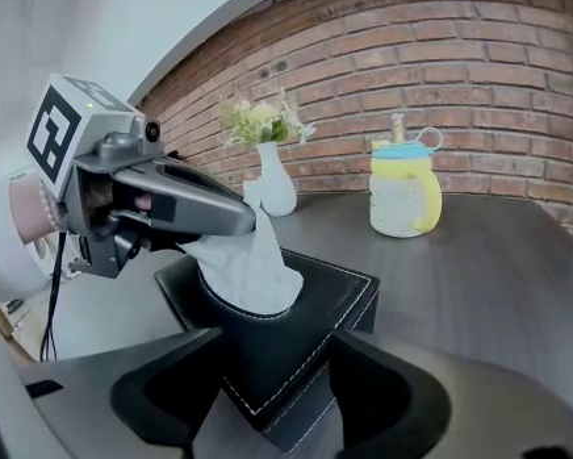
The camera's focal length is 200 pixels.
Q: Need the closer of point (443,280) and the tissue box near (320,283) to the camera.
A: tissue box near (320,283)
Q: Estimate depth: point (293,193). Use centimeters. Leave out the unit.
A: 54.9
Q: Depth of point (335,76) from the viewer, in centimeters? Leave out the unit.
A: 48.8
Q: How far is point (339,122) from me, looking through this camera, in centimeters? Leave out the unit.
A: 54.9
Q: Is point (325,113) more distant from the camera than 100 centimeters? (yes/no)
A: No
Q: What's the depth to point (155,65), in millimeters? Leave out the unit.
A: 592
